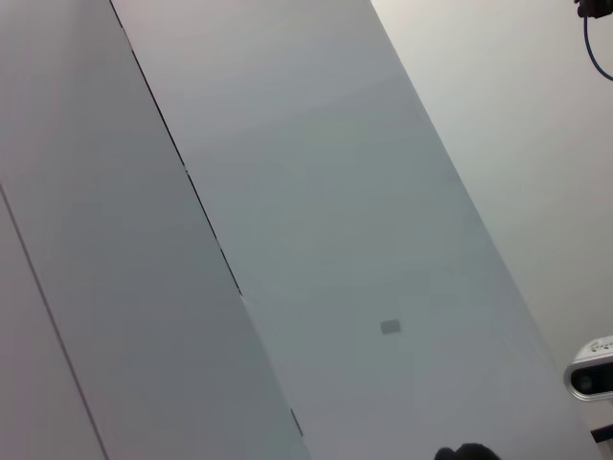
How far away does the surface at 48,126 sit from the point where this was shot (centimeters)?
I'd say 73.7 cm.
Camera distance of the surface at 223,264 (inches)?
About 39.8 in from the camera.
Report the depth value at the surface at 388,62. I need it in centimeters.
Approximately 103.9 cm.
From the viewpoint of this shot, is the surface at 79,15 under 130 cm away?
yep
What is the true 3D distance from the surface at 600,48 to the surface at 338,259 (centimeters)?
I get 128.3 cm.
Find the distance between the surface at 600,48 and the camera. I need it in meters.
Roughly 1.775 m.
